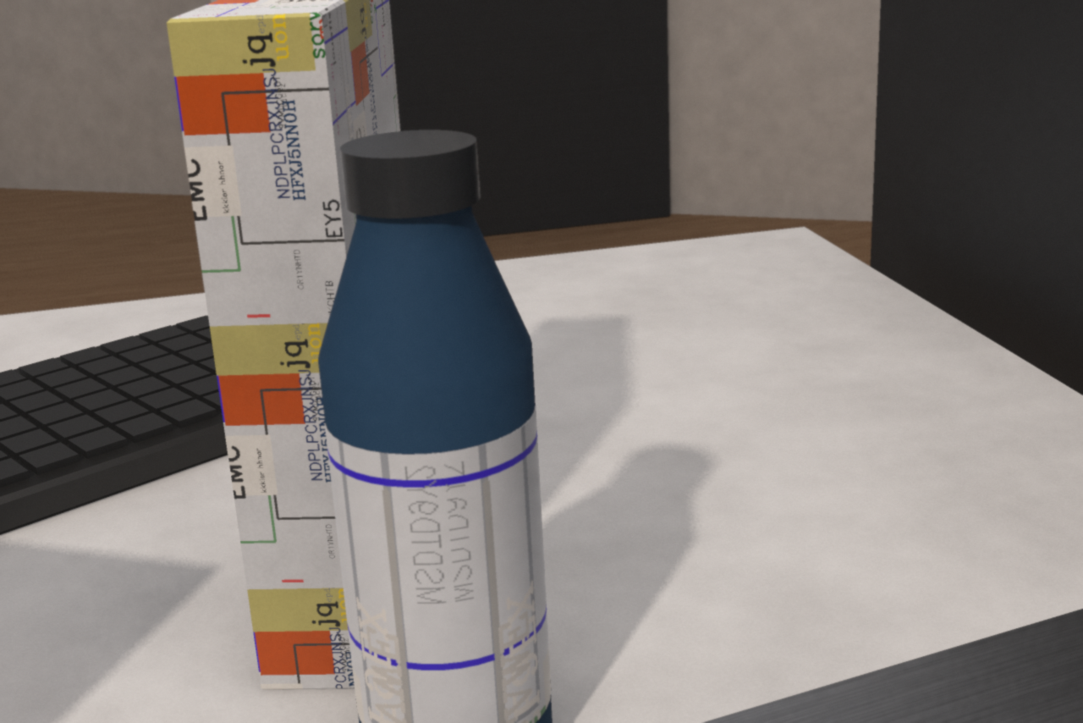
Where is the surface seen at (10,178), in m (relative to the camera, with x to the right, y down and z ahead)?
(-1.664, -0.574, 4.246)

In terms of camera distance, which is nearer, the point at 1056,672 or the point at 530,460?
the point at 530,460

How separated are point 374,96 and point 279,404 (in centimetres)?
9.2

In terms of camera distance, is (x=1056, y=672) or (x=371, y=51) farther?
(x=371, y=51)

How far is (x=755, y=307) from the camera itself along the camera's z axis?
67.2 cm

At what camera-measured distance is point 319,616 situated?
37.1 cm

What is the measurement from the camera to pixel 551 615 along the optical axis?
1.349ft

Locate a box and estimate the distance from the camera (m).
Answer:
(280,283), 0.337 m

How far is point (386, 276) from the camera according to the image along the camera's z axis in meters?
0.293

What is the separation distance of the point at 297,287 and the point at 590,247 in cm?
298.6

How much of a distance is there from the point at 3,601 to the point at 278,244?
18.2 centimetres

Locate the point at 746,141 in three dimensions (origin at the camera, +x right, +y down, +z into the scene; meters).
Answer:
(0.521, -0.558, 3.442)

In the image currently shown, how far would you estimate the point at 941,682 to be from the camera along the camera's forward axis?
34.8cm

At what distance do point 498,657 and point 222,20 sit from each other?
0.162m

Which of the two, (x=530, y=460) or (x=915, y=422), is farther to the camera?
(x=915, y=422)

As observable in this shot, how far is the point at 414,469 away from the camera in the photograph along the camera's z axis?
0.980 ft

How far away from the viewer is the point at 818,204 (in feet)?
11.278

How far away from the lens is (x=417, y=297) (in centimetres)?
29.2
